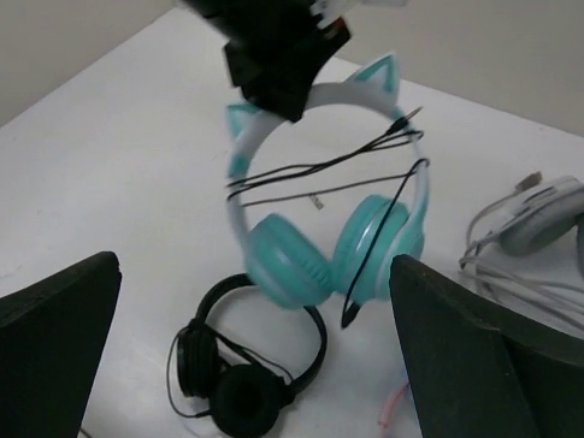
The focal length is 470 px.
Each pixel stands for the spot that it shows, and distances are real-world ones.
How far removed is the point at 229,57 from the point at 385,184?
34.6cm

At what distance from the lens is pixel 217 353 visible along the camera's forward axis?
484mm

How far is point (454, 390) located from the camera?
0.100m

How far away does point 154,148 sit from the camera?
725 mm

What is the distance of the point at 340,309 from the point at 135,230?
0.292 metres

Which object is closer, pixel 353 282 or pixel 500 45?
pixel 353 282

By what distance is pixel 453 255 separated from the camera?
59.0 cm

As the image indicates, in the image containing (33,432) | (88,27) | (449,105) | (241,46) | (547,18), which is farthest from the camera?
(88,27)

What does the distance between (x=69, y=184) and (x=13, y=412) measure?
66.4 cm

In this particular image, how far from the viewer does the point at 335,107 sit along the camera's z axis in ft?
2.518

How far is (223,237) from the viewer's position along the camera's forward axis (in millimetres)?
619

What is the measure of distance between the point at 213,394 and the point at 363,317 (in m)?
0.190

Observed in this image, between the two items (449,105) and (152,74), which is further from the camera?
(152,74)

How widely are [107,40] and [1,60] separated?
0.706 feet

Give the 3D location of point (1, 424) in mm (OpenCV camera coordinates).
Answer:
(-53, 38, 85)

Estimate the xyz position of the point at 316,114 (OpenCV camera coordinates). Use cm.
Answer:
(3.8, -16.7, 75.7)

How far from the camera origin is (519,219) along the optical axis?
0.519m

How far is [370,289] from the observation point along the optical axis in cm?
37.6

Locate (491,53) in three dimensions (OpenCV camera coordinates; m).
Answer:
(0.289, -0.240, 0.687)

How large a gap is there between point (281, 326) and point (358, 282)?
0.193 metres

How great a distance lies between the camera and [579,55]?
62.4 centimetres

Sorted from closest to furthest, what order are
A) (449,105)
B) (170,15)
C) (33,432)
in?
(33,432) → (449,105) → (170,15)

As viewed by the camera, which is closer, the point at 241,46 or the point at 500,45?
the point at 241,46
